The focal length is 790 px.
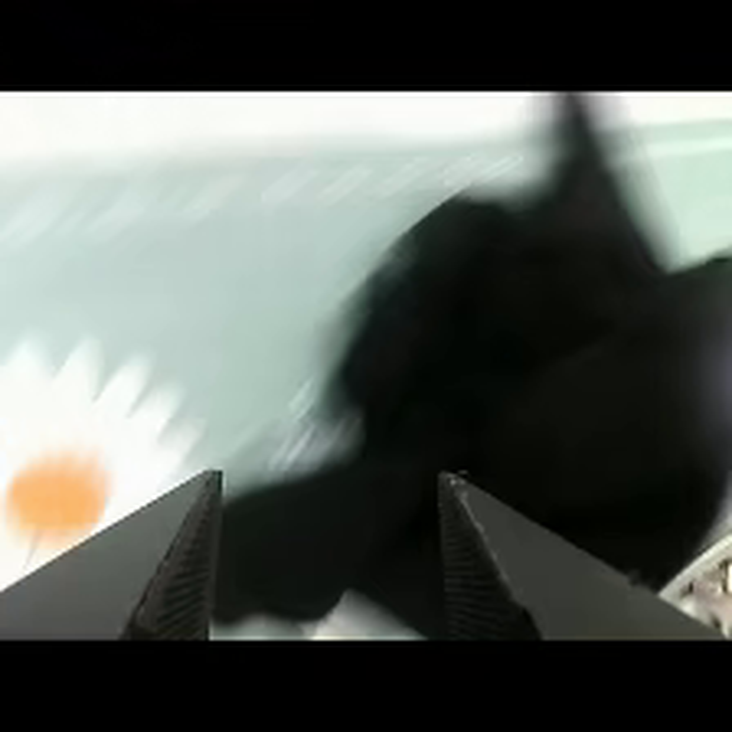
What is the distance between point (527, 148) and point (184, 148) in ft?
0.65

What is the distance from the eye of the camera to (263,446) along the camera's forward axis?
335mm

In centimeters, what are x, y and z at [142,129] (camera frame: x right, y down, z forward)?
(-7.4, -9.2, 29.0)

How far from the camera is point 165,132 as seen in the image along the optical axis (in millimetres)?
296

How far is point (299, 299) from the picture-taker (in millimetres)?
337

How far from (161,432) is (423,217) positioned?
16.2 cm

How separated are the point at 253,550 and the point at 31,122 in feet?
0.61

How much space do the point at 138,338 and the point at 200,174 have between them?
0.225ft

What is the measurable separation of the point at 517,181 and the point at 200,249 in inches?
7.34

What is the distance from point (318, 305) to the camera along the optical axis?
1.126 feet

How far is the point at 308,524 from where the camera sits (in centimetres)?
34.8

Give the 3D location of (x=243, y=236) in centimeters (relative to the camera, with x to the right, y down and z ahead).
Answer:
(-4.0, -5.8, 31.8)

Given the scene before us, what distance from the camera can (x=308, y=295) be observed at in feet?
1.11

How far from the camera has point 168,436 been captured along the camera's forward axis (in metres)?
0.31

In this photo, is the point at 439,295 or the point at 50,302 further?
the point at 439,295

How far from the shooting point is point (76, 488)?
28.9cm

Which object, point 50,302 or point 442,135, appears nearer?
point 50,302

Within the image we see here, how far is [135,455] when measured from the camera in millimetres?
301

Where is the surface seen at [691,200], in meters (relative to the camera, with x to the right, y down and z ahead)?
(0.226, -0.115, 0.506)

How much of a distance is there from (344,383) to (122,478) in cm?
10.9
